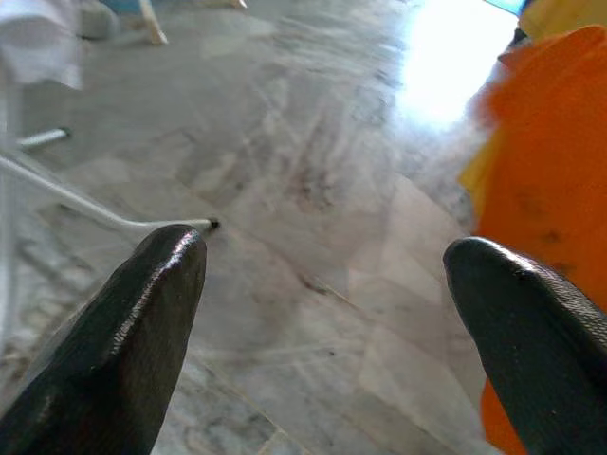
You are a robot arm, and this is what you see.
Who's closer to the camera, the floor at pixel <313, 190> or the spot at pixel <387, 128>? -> floor at pixel <313, 190>
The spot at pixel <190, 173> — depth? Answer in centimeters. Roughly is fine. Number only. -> 101
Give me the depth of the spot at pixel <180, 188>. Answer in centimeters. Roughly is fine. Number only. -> 98
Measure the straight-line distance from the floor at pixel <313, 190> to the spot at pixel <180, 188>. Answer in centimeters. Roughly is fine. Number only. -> 35
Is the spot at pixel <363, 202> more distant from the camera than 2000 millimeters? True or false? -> False
